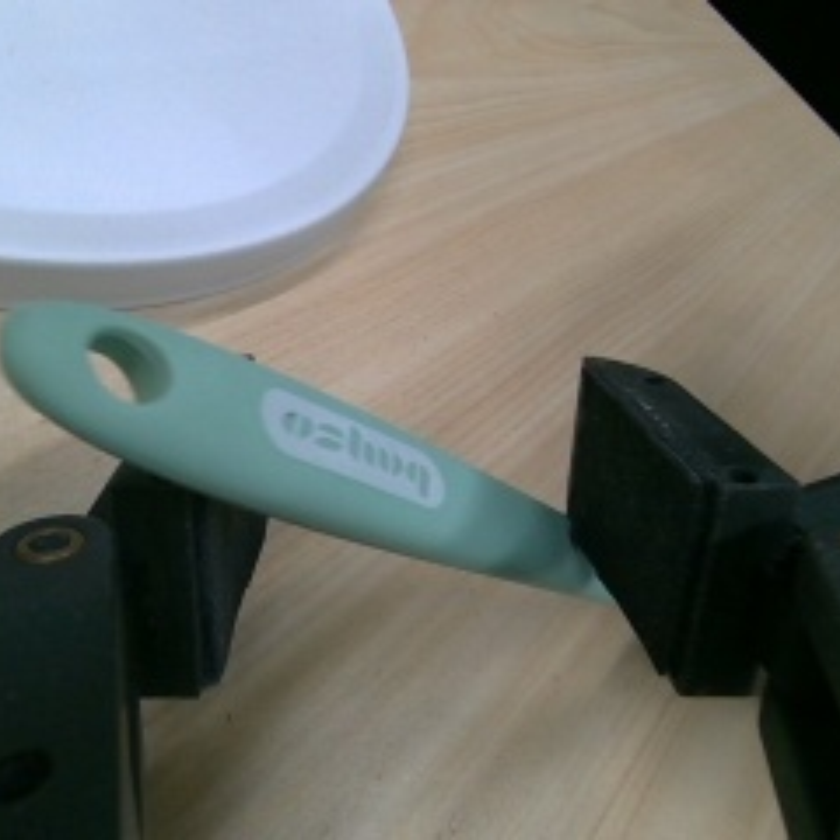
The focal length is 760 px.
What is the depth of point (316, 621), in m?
0.122
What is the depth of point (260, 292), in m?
0.153
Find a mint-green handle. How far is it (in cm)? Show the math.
Position in the image: (327, 456)
Edge pixels: (283, 518), (332, 398)
Apparent size = sqrt((332 - 283)^2 + (518 - 398)^2) = 130 px
True size ≈ 1.4 cm
Distance = focal length * true size / apparent size = 760 * 1.4 / 130 = 8.2 cm
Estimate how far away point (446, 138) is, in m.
0.218
